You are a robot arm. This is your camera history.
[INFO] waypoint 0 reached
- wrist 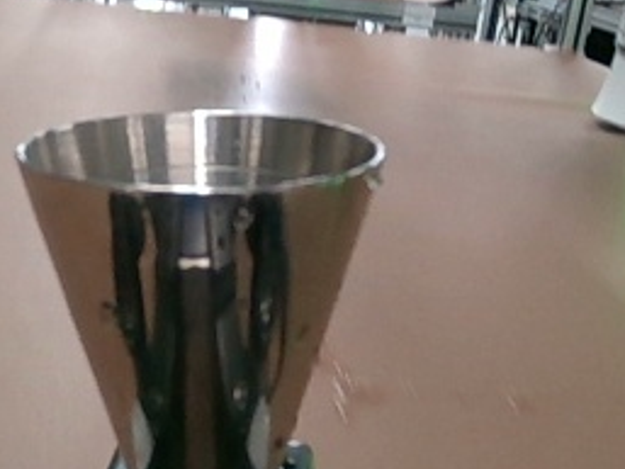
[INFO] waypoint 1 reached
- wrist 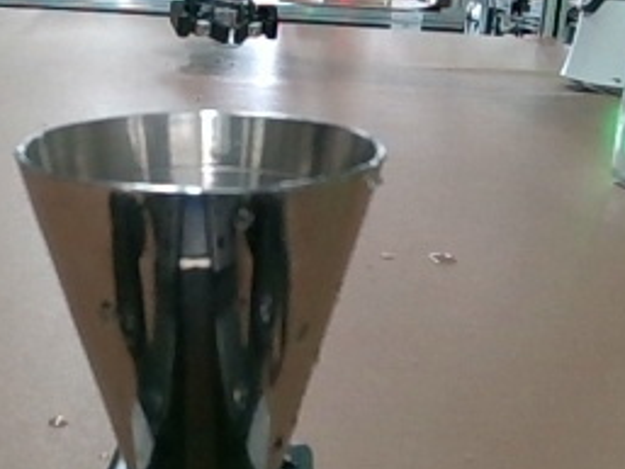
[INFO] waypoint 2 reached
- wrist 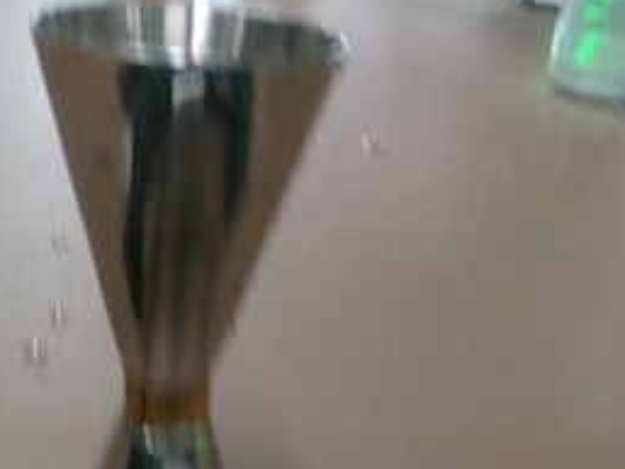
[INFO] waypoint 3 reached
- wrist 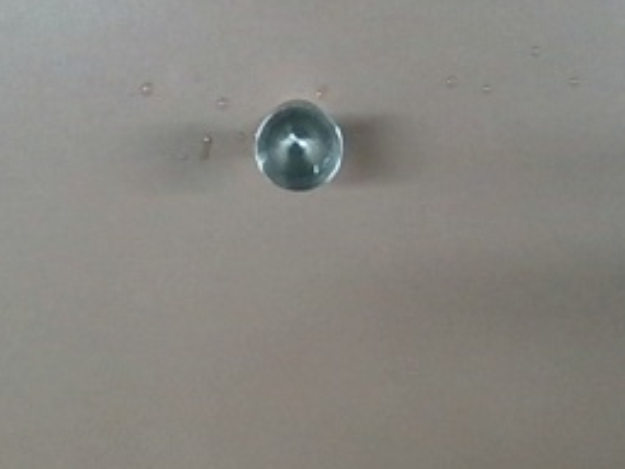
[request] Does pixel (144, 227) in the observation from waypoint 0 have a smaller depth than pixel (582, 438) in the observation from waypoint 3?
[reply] Yes.
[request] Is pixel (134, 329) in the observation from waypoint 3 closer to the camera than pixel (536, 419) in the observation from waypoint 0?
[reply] No.
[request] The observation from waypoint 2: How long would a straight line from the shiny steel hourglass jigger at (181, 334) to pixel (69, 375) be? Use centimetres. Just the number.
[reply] 13.3
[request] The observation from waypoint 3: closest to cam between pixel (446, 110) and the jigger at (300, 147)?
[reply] jigger at (300, 147)
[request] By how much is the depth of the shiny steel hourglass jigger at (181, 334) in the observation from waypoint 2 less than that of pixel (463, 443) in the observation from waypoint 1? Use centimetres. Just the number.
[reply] 17.3
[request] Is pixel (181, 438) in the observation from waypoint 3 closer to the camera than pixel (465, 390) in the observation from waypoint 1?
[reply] No.
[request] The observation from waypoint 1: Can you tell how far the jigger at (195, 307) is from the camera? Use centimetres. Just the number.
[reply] 10.7
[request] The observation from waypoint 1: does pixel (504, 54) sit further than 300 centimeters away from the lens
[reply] No.
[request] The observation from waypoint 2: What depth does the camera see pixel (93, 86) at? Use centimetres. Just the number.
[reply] 12.7
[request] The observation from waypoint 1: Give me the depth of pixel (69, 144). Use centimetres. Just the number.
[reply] 13.0
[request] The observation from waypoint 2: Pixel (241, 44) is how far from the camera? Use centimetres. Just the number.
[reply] 15.5
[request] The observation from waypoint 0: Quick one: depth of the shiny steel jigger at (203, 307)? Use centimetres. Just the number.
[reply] 11.2
